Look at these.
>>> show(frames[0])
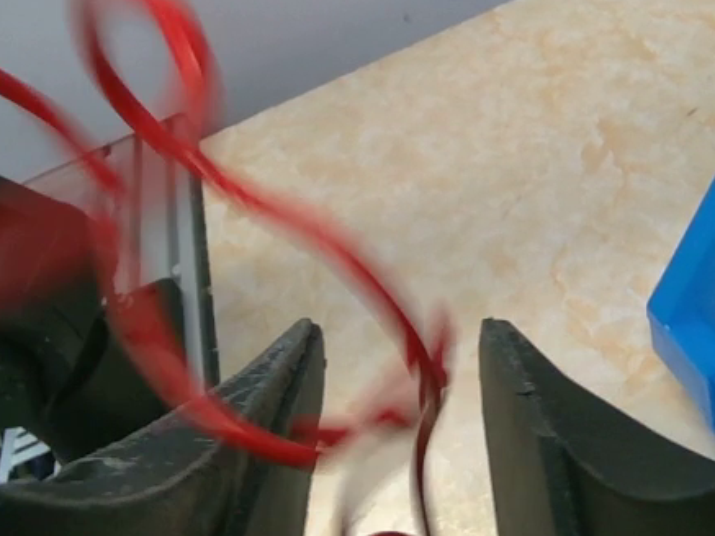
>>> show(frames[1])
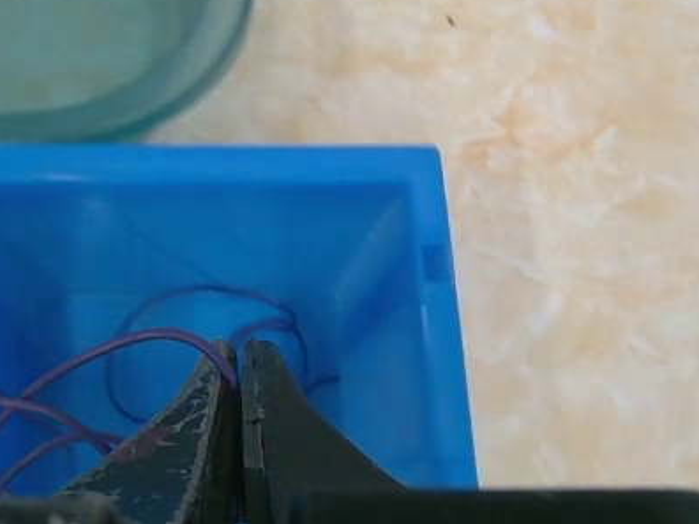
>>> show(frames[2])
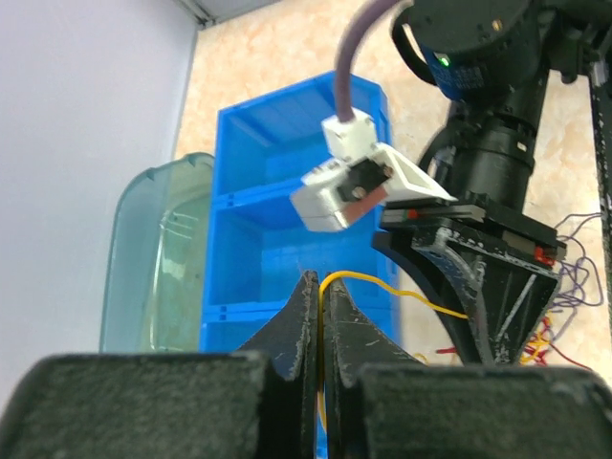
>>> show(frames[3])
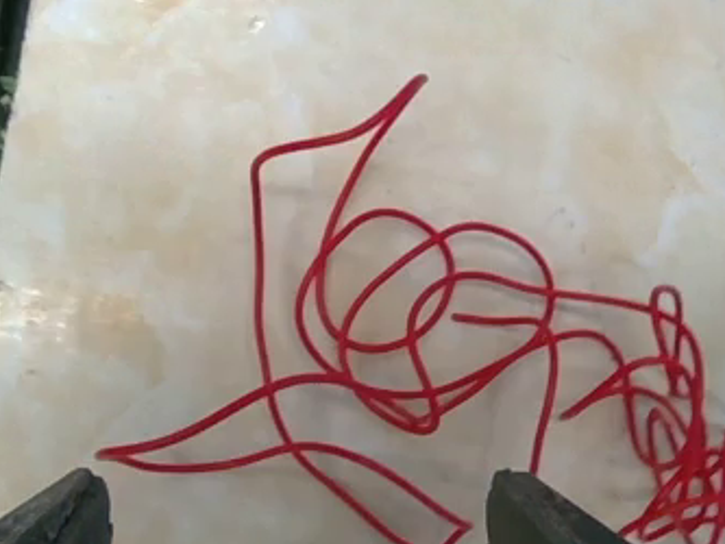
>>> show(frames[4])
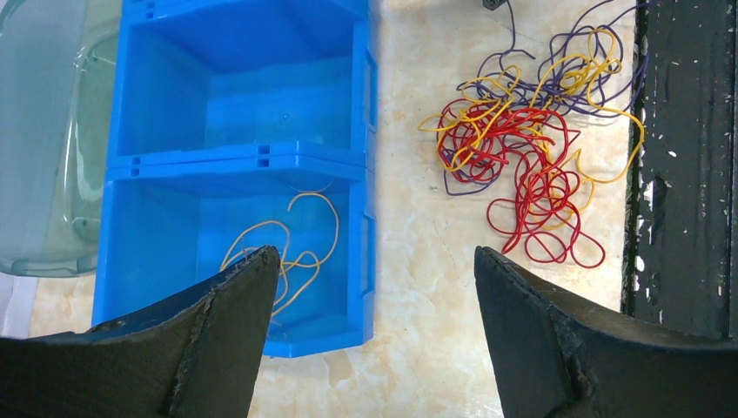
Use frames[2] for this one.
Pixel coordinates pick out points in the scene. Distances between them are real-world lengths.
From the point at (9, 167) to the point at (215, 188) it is 30.8 centimeters.
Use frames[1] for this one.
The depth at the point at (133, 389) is 29.5 centimeters.
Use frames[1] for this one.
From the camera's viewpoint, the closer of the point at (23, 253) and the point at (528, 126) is the point at (23, 253).
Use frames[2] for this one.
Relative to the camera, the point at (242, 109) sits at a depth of 61.0 centimeters.
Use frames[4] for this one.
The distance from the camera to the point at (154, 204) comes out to 38.3 centimeters.
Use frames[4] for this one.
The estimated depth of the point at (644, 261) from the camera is 30.7 centimeters.
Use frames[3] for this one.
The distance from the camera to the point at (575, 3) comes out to 23.7 centimeters.
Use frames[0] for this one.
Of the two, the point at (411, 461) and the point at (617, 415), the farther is the point at (411, 461).
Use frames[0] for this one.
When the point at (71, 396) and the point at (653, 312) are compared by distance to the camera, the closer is the point at (653, 312).
